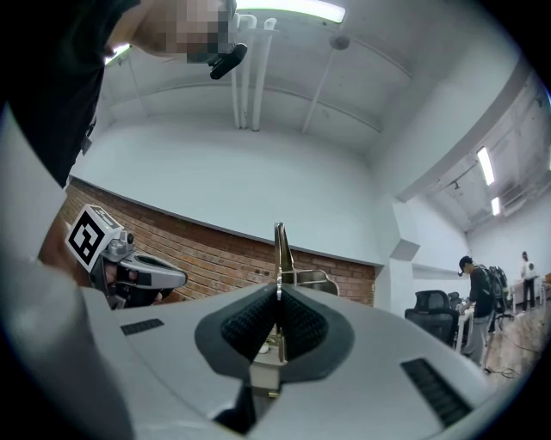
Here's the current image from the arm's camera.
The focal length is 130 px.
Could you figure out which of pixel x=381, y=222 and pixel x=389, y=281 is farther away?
Pixel x=381, y=222.
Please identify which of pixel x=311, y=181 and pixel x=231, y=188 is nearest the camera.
Pixel x=231, y=188.
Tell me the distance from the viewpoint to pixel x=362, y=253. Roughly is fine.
1014 millimetres.
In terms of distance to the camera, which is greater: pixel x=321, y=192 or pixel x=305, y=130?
Pixel x=305, y=130.
